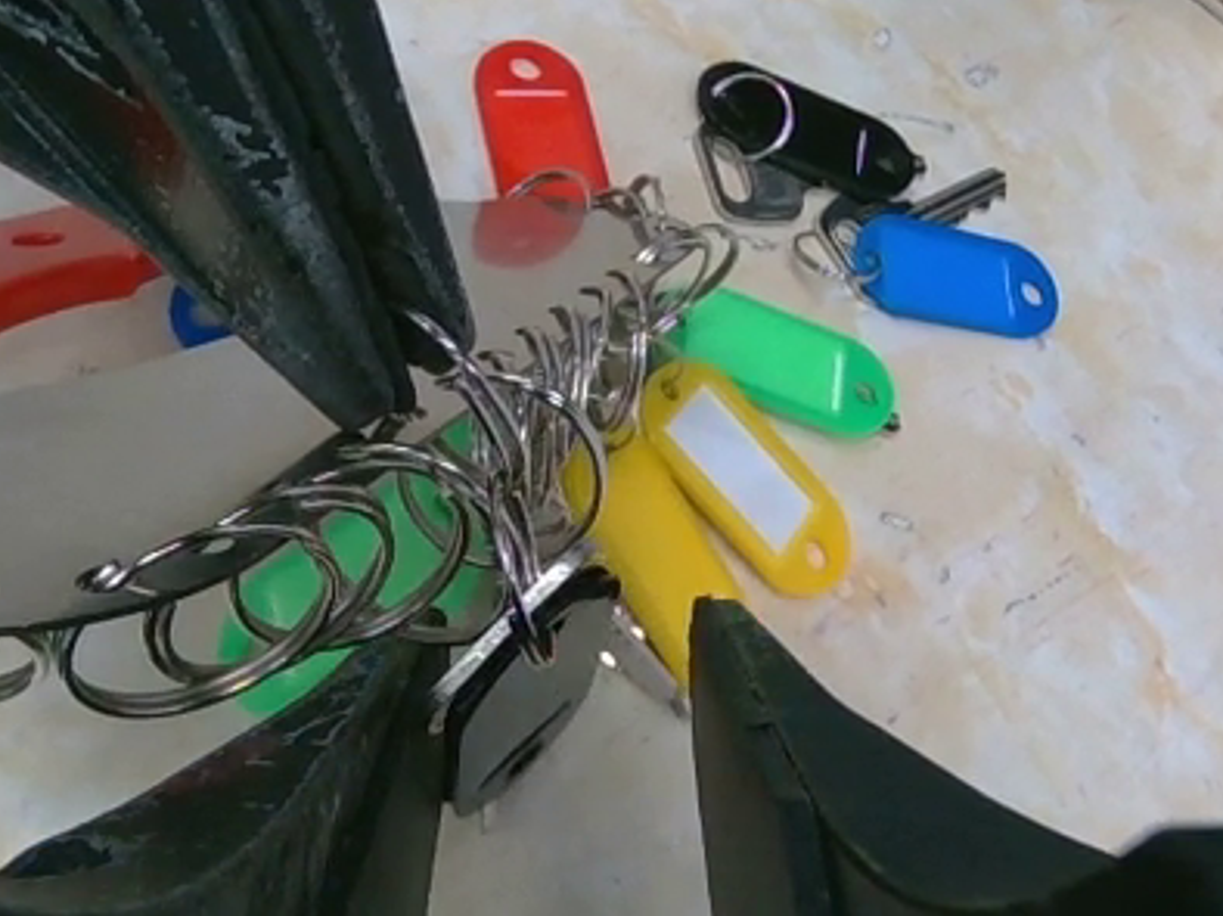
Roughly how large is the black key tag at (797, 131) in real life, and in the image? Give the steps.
Actual span ≈ 5.0 cm
Edge pixels: (697, 94), (918, 177)
Span in pixels = √((918 - 697)² + (177 - 94)²) = 236 px
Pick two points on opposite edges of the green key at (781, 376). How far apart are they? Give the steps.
Actual span ≈ 1.9 cm
Edge pixels: (766, 412), (805, 321)
Span in pixels = √((805 - 766)² + (412 - 321)²) = 99 px
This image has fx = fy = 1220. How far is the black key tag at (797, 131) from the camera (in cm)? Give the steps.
Distance from the camera = focal length × actual span / span in pixels = 1220 × 5.0 / 236 = 25.8 cm
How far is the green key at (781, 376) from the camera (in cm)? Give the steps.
Distance from the camera = focal length × actual span / span in pixels = 1220 × 1.9 / 99 = 23.4 cm
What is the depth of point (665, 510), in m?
0.203
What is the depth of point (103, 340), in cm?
19.1
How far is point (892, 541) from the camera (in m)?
0.224
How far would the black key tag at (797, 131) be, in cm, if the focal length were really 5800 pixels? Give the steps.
Distance from the camera = focal length × actual span / span in pixels = 5800 × 5.0 / 236 = 122.9 cm
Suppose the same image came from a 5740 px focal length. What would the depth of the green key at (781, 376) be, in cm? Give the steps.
Distance from the camera = focal length × actual span / span in pixels = 5740 × 1.9 / 99 = 110.2 cm
